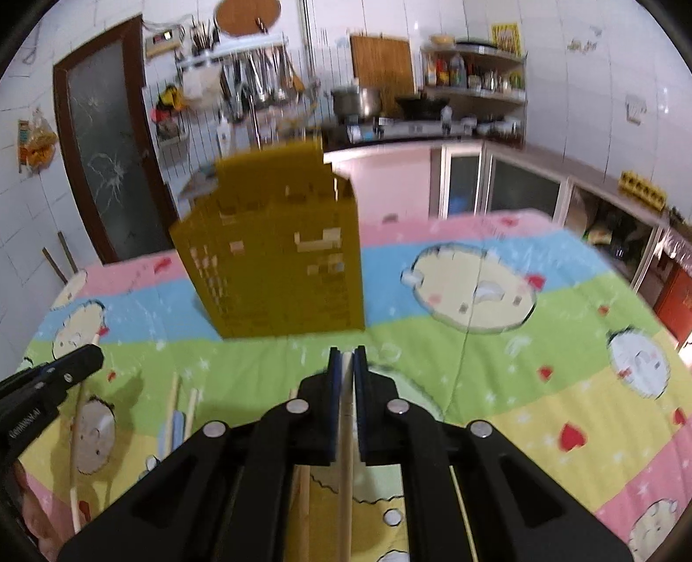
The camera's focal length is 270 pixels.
Prompt: Give me the range from the camera to point (376,237).
Response: 367 mm

Prompt: Is the distance from the camera to point (450,394) greater than the distance to point (256,93)? Reply YES or NO.
Response: NO

Prompt: Check which of point (126,334) and point (192,135) is farther from the camera.
Response: point (192,135)

Prompt: Which one's nearer, point (289,307) or point (334,510)?
Response: point (334,510)

